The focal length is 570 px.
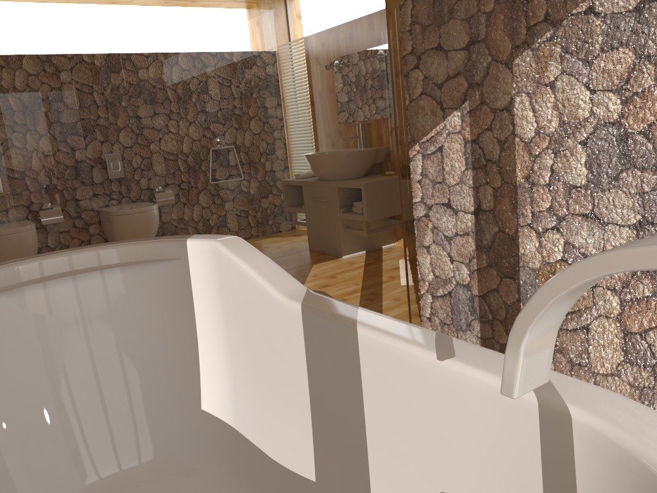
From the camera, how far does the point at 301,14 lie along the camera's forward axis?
5.18 meters

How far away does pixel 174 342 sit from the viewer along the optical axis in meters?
1.67

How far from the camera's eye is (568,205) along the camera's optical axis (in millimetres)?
1794

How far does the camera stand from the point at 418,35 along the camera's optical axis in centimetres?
218

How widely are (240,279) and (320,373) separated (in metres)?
0.38

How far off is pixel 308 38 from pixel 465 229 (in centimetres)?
331

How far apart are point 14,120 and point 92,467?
3486mm

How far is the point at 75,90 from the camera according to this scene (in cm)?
441

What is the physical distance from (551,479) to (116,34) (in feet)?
15.5

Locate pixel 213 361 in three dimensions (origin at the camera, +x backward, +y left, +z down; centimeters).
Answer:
(-162, 33, 33)

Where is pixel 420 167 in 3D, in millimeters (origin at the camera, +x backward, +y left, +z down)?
(-2309, -374, -319)

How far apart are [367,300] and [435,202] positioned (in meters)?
1.04

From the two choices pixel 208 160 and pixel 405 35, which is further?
pixel 208 160

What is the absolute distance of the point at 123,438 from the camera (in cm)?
161

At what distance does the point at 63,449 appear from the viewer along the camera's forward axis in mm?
1527

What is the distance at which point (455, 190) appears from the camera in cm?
217

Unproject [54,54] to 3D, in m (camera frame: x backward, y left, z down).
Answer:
(-4.30, 2.07, -1.45)

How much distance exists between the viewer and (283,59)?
532 centimetres

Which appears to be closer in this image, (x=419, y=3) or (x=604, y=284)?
(x=604, y=284)

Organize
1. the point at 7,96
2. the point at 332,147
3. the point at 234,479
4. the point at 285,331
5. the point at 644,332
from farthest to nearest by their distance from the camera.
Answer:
1. the point at 332,147
2. the point at 7,96
3. the point at 644,332
4. the point at 234,479
5. the point at 285,331

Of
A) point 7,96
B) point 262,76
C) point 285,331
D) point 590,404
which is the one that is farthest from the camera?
point 262,76

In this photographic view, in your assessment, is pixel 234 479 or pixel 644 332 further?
pixel 644 332

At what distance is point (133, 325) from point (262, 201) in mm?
3824
